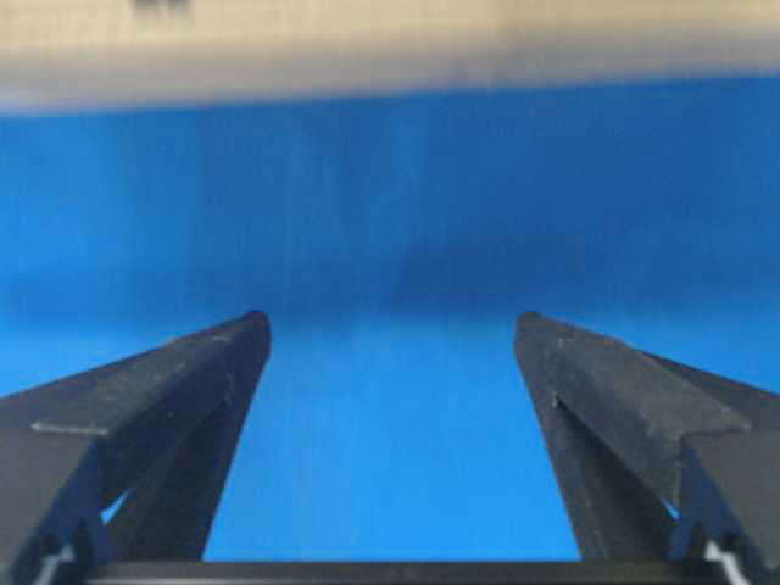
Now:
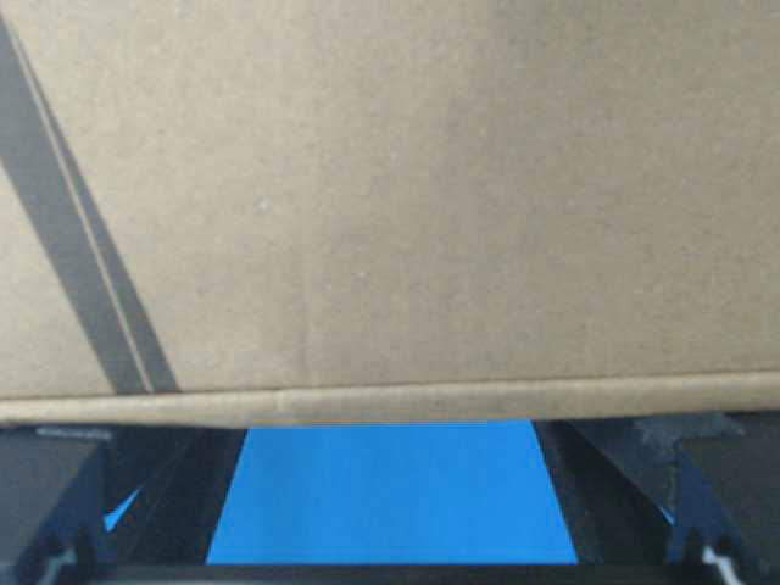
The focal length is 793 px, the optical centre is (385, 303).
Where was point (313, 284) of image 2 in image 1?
out of view
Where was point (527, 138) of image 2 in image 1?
out of view
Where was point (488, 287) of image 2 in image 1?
out of view
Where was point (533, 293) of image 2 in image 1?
out of view
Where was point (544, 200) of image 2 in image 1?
out of view
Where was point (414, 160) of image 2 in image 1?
out of view
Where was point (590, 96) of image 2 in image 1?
out of view
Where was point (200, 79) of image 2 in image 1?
out of view
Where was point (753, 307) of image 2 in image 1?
out of view
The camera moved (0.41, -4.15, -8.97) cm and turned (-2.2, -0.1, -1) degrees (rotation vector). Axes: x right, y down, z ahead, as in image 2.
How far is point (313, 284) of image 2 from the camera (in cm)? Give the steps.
Same point in image 1: out of view, so can't triangulate
Depth by eye ≈ 9.4 cm
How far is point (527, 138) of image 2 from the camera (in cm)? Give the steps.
Same point in image 1: out of view, so can't triangulate
Depth by eye ≈ 8.5 cm
